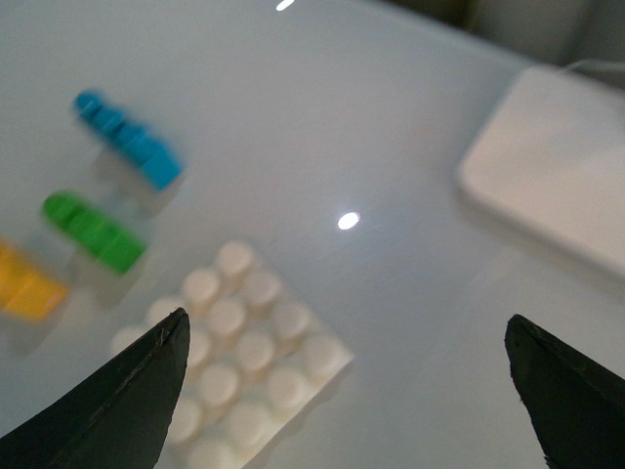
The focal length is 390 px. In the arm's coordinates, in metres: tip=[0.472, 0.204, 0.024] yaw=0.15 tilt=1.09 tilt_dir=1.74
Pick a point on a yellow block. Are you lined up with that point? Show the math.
Yellow block: at (29, 289)
Where the gripper would land if lowered straight down: (329, 427)
Gap right in the picture ≈ -0.225 m
Gap up in the picture ≈ 0.088 m
Picture right, in the arm's axes = (cos(yaw), sin(yaw)) = (cos(0.15), sin(0.15)) = (0.989, 0.149)
Picture up, in the arm's axes = (-sin(yaw), cos(yaw)) = (-0.149, 0.989)
Move = gap right × picture right + gap up × picture up = -0.225 × (0.989, 0.149) + 0.088 × (-0.149, 0.989) = (-0.236, 0.054) m
Goal = tip + move = (0.472, 0.204) + (-0.236, 0.054) = (0.236, 0.258) m
Length of the move = √((-0.236)² + 0.054²) = 0.242 m
Lined up (within 0.02 m)? 0.242 ≥ 0.02, so no
